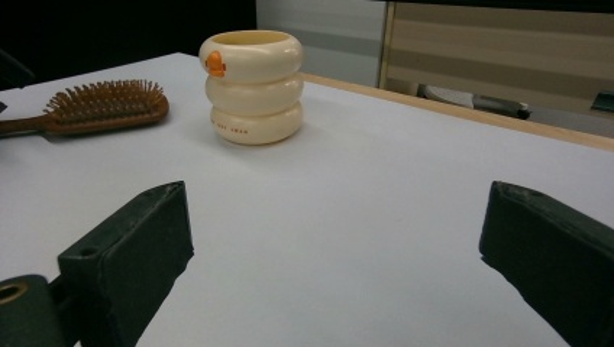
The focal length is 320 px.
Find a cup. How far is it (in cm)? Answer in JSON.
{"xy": [251, 87], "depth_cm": 29.5}
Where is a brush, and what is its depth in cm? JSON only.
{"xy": [102, 107], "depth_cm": 35.5}
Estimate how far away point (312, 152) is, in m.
0.32
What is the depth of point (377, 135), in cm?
35.2
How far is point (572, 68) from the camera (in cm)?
109.7
